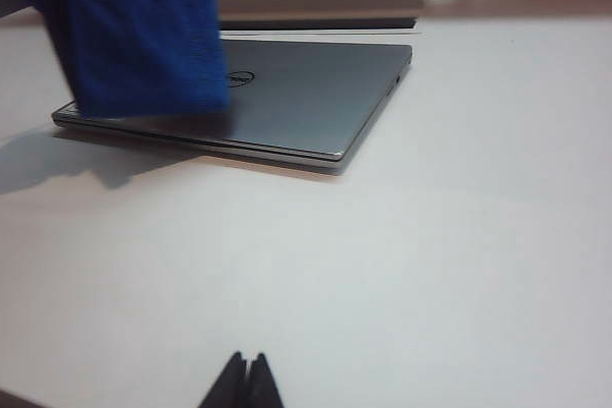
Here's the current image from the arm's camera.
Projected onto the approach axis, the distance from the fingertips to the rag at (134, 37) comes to 29 centimeters.
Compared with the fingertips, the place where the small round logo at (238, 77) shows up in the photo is higher.
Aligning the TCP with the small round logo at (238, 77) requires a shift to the left.
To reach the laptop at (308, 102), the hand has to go right.
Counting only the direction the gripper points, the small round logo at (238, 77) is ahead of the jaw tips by 42 centimeters.
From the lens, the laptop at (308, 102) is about 43 centimeters away.
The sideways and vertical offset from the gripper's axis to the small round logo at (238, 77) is 6 centimeters to the left and 7 centimeters down.
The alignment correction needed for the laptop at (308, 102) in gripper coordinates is 2 centimeters to the right and 7 centimeters down.
